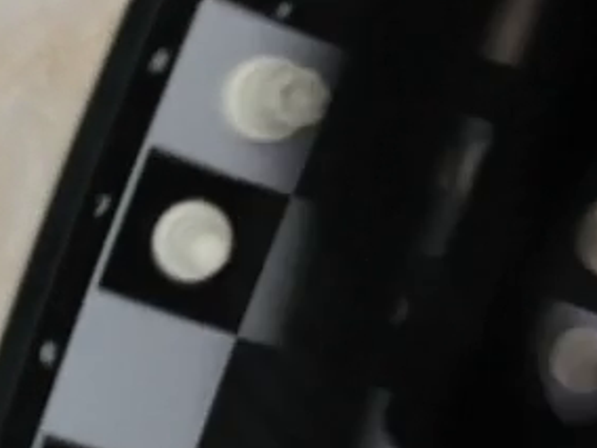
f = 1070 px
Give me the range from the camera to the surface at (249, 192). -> 22.7 cm.
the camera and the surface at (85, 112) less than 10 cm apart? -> No.
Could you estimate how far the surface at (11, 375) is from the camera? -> 22.0 cm.
